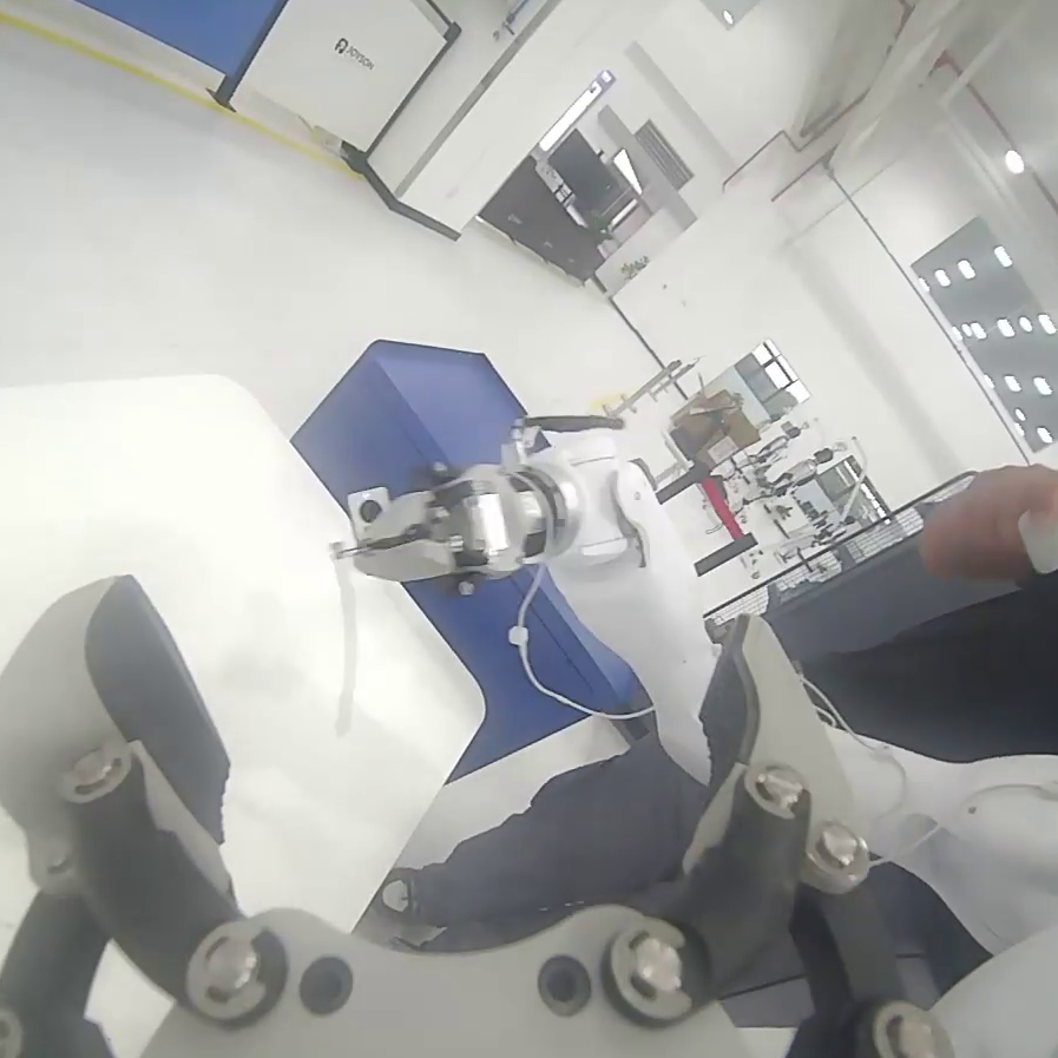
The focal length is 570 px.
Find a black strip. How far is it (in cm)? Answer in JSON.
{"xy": [356, 159], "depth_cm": 396.1}
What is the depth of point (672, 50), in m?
4.893
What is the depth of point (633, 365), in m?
5.992
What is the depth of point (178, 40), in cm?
255.6
